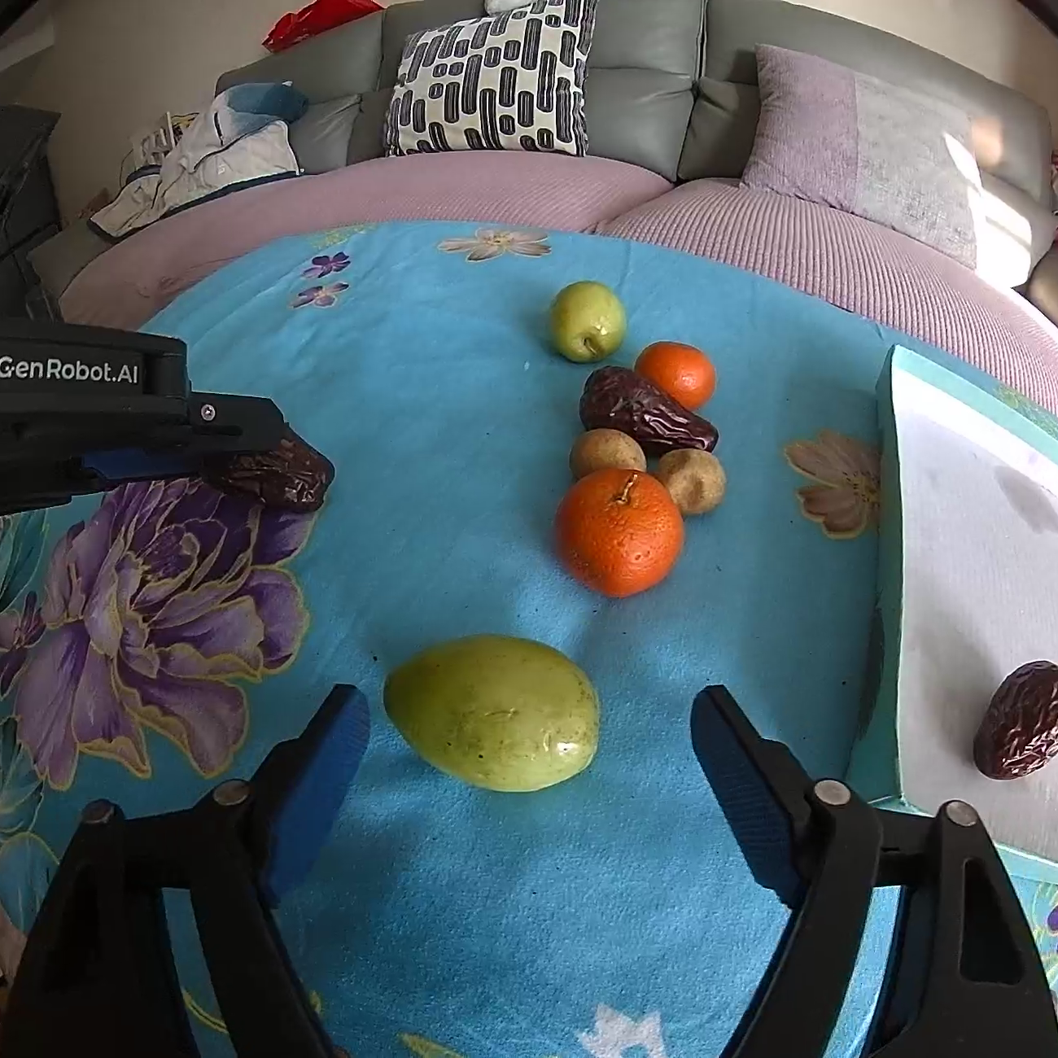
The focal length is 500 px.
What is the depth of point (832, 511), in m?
0.170
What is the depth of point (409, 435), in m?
0.200
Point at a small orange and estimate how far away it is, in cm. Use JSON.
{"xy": [616, 523], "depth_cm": 13.7}
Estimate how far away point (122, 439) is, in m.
0.082
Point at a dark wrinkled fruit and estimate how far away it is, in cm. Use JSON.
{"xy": [620, 402], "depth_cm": 17.4}
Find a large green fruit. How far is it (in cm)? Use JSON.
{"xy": [494, 710], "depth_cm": 10.2}
